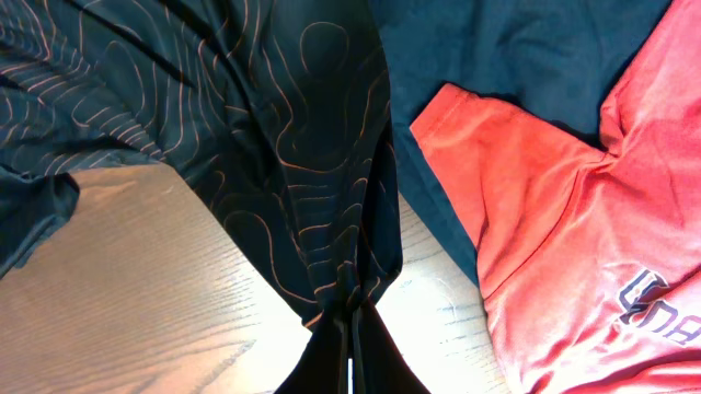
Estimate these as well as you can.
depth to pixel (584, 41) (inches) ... 9
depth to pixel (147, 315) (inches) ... 13
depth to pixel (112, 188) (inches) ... 12
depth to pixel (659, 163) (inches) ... 9
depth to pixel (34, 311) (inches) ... 13
